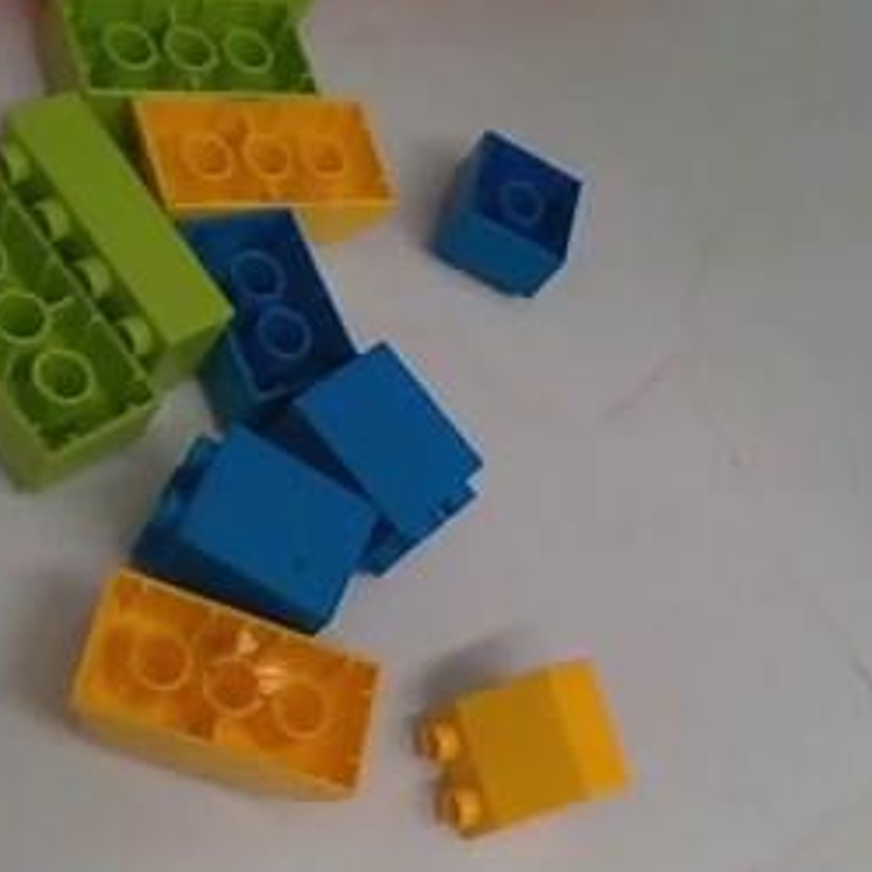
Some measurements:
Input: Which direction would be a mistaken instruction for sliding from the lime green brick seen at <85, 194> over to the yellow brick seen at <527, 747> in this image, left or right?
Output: left
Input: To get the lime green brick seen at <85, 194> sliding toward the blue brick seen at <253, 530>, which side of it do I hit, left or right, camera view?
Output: left
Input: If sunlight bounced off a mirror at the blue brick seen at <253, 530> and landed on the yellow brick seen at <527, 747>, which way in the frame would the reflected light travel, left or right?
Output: right
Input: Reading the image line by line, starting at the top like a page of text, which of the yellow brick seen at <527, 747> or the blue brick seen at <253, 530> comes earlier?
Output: the blue brick
